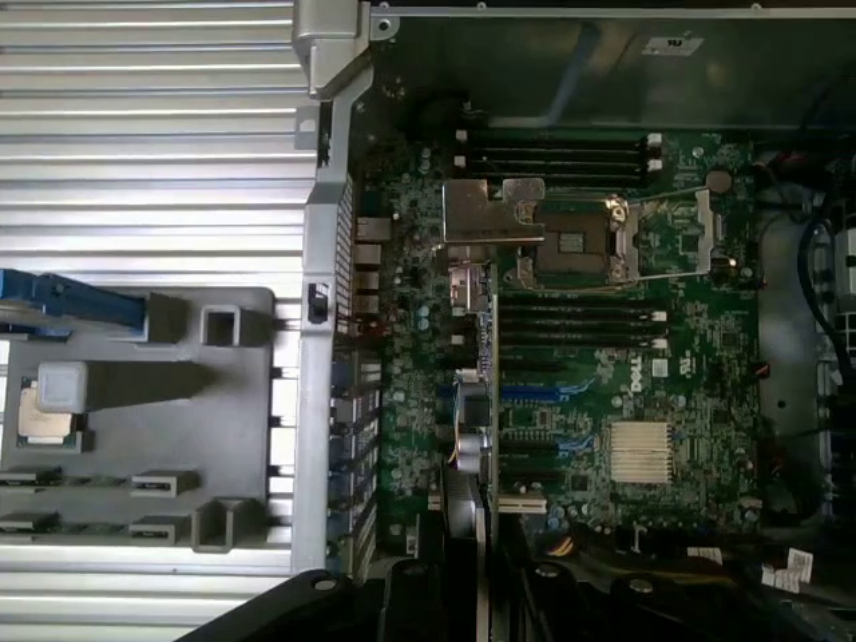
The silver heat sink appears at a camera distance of 38.4 cm.
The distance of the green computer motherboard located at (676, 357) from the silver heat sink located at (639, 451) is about 7.7 cm.
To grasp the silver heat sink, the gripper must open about 4.5 cm.
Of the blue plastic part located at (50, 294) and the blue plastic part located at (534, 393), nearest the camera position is the blue plastic part located at (50, 294).
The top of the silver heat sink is 1.8 cm above the table.
